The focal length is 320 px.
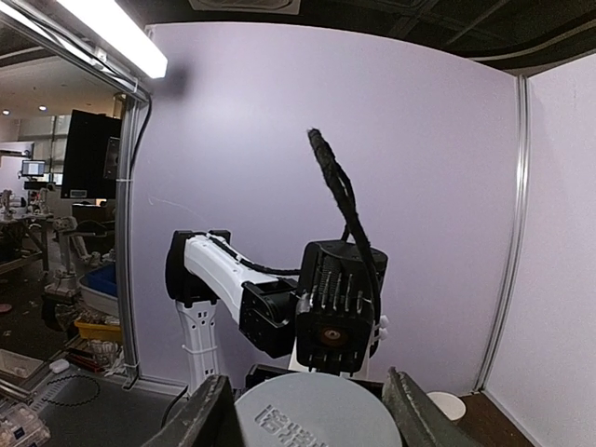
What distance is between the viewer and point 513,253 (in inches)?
29.31

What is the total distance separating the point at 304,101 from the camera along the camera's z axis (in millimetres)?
675

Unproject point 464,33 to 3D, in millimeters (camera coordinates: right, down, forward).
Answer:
(1578, -1824, 2431)

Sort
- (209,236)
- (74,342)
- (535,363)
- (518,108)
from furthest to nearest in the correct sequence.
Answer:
(74,342)
(518,108)
(535,363)
(209,236)

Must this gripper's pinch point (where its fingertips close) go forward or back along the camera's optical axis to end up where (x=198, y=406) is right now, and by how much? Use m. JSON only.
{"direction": "back", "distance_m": 0.024}

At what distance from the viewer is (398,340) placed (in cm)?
75.4

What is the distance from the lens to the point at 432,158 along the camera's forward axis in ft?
2.331

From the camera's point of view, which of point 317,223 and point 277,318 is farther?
point 317,223

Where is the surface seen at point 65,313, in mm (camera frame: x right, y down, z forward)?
(-791, 309, 818)

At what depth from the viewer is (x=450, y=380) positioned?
2.569 feet

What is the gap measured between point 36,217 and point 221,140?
12.978 feet

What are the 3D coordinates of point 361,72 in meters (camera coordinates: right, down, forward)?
(0.139, -0.349, 0.677)

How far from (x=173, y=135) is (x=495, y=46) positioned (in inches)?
125.26

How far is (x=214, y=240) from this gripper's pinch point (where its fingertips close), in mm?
367

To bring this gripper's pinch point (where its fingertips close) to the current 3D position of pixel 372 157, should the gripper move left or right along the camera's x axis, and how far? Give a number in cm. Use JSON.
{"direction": "right", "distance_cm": 15.7}

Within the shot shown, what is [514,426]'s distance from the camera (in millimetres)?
567

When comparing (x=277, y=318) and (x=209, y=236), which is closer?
(x=277, y=318)

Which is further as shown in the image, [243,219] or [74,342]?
[74,342]

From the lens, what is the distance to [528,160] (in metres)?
0.711

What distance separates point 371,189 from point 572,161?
516 mm

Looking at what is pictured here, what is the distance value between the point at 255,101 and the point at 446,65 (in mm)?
494

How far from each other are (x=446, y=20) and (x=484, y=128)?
2593 mm

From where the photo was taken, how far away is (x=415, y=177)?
712 mm

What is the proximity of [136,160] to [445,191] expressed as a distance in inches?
29.32

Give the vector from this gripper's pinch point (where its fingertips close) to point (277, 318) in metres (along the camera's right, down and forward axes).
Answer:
(-0.025, 0.036, 0.189)

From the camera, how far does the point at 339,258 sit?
0.772 feet

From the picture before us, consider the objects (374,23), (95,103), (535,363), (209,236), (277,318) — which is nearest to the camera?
(277,318)
